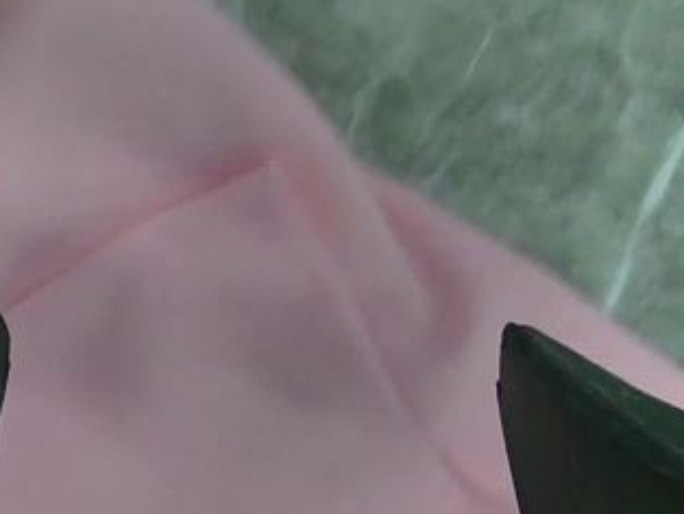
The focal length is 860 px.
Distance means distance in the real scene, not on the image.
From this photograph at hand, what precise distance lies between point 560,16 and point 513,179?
1.68 inches

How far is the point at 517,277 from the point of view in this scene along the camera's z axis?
234mm

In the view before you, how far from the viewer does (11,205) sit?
187mm

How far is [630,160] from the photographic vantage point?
0.235m

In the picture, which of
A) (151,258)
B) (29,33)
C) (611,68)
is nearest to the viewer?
(29,33)

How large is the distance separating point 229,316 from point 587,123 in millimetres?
106

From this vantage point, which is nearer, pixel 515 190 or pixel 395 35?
pixel 395 35

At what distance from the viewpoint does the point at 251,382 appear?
218 millimetres

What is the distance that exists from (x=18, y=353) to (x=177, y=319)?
0.038 m

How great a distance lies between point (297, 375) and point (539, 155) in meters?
0.085

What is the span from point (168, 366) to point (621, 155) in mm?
132

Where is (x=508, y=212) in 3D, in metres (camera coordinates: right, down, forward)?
(0.044, -0.012, 0.228)

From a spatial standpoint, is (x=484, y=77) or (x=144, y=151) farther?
(x=484, y=77)

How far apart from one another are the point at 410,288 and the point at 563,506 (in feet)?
0.361

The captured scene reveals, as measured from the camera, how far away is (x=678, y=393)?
0.262 meters

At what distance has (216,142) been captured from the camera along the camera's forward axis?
198mm

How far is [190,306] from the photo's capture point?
0.679 ft

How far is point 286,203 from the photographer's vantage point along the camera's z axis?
0.681 feet

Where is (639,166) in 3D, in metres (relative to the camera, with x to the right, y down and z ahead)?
(0.080, -0.025, 0.236)

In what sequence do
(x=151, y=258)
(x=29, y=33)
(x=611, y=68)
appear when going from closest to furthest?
(x=29, y=33), (x=151, y=258), (x=611, y=68)

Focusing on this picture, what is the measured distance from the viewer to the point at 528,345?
0.446 ft

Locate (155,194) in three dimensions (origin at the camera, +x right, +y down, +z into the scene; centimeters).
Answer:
(-4.4, -1.5, 19.7)

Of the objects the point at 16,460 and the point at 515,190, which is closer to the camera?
the point at 16,460
